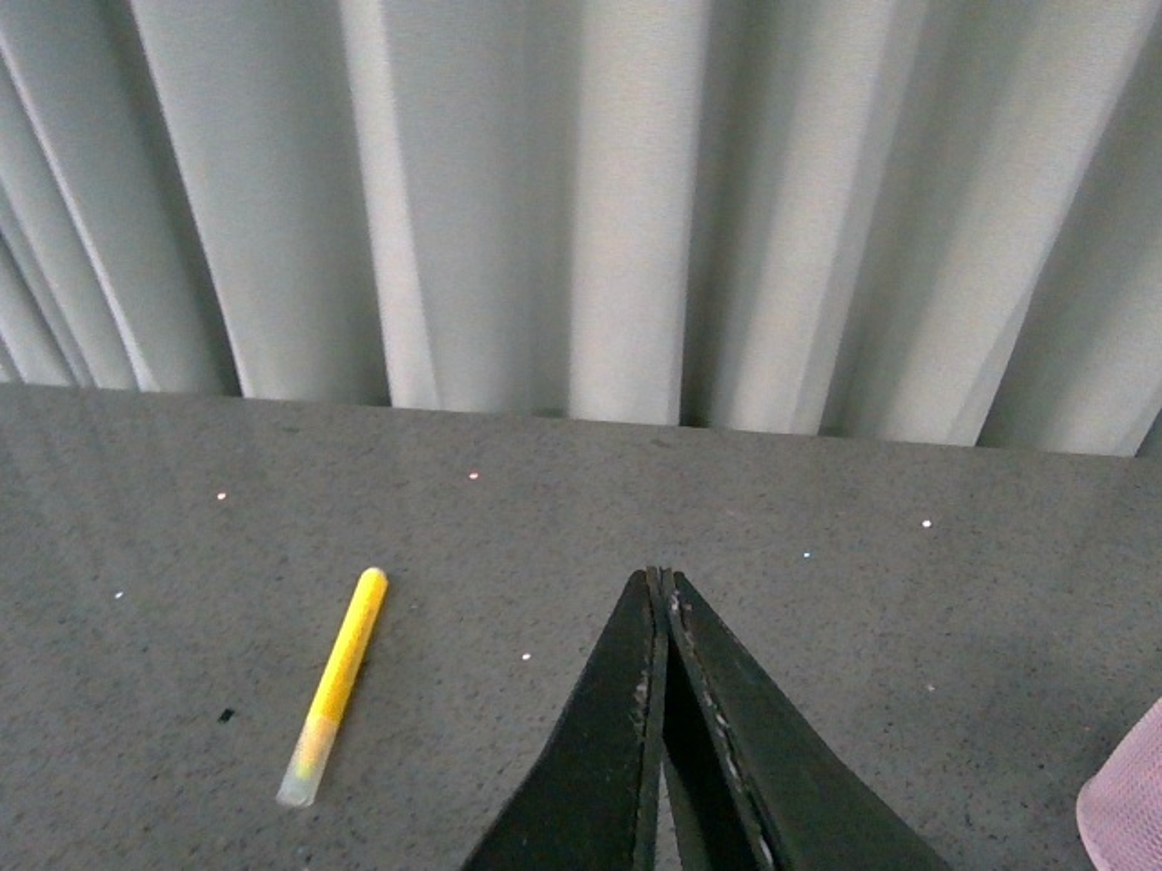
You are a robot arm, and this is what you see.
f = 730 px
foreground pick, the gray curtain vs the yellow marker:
yellow marker
